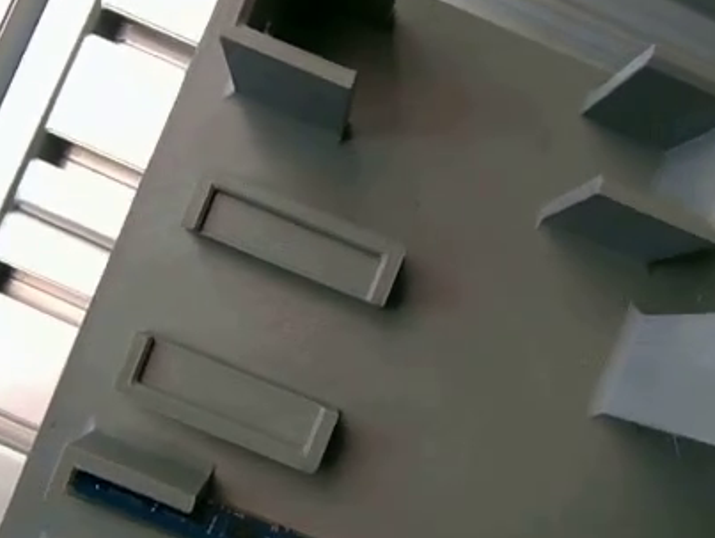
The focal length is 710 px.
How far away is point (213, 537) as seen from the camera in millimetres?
168

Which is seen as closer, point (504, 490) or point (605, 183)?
point (605, 183)

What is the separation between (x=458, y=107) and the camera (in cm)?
20.2

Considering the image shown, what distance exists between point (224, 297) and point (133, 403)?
39 mm

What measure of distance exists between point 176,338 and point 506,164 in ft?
0.34

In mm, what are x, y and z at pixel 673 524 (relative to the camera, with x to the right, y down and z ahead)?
(90, 73, 200)

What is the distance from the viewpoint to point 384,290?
186mm

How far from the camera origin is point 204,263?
19.4 centimetres

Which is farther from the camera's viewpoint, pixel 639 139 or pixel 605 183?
pixel 639 139

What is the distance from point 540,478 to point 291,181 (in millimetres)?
109

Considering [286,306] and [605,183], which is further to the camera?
[286,306]

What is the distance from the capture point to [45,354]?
0.644 feet

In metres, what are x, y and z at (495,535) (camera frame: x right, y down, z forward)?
(0.039, 0.075, 0.196)

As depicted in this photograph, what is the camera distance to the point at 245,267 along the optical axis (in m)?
0.20

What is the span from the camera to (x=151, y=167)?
0.20 meters

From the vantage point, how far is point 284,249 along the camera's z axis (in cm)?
18.7

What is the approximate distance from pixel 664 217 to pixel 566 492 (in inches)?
3.28

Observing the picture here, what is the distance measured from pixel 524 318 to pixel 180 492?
104 mm

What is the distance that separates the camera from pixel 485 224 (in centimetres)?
20.1

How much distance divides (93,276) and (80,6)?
7.8cm

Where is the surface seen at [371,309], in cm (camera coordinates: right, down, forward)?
(0.4, 1.2, 19.7)
